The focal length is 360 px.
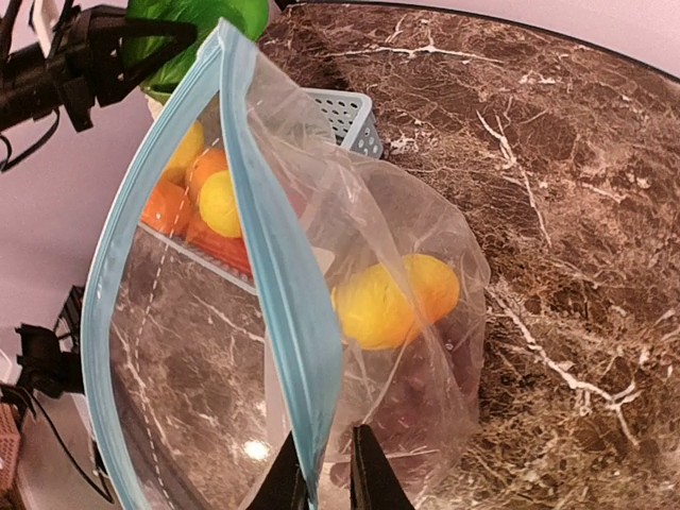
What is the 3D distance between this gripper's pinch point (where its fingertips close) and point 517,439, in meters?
0.23

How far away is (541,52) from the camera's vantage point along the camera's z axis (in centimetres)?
34.5

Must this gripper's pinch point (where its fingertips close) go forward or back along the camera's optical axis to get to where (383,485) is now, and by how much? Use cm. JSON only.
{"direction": "back", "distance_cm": 3.0}

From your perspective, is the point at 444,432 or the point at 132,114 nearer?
the point at 444,432

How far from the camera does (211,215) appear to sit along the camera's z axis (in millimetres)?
370

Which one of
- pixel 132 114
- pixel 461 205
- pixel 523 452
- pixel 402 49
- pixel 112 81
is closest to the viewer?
pixel 112 81

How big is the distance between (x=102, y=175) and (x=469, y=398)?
64.6cm

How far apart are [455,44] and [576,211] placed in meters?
0.27

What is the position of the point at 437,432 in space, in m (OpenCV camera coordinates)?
(0.085, 0.141, 0.259)

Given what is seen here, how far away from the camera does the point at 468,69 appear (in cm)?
38.1

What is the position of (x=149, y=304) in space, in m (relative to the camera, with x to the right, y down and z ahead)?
(-0.256, 0.068, 0.469)

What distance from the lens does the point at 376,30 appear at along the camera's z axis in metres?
0.47

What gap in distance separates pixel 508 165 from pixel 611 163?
11.1 cm

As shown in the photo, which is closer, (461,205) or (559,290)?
(559,290)

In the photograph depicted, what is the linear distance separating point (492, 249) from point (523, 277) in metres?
0.04

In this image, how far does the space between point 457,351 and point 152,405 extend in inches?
14.90

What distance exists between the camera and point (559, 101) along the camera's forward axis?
1.046 ft

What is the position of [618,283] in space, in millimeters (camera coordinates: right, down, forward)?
(249, 23, 246)

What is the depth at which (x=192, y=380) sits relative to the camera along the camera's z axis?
394 mm

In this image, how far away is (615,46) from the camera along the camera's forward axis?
1.009ft

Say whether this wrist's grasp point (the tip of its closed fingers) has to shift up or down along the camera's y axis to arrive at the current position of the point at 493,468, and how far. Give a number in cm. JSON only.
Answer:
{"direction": "down", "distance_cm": 12.2}

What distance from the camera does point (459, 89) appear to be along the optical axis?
0.38 metres

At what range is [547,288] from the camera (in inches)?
10.81

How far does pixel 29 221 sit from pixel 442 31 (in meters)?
0.72

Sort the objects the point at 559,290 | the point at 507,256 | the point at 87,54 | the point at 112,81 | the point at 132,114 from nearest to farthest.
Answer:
the point at 87,54 → the point at 112,81 → the point at 559,290 → the point at 507,256 → the point at 132,114

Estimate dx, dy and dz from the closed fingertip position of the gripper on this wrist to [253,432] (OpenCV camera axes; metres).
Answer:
(-0.080, 0.131, 0.247)

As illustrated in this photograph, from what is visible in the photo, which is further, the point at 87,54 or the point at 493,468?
the point at 493,468
